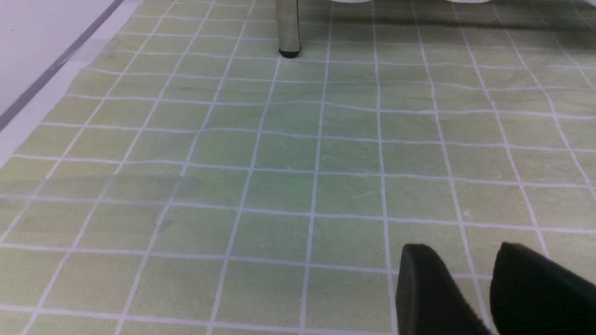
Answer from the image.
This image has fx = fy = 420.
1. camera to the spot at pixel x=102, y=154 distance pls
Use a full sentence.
The image puts the spot at pixel x=102, y=154 at a depth of 32.4 centimeters.
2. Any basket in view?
No.
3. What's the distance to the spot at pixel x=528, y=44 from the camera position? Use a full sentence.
The spot at pixel x=528, y=44 lies at roughly 44.2 centimeters from the camera.
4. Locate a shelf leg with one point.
x=288, y=27
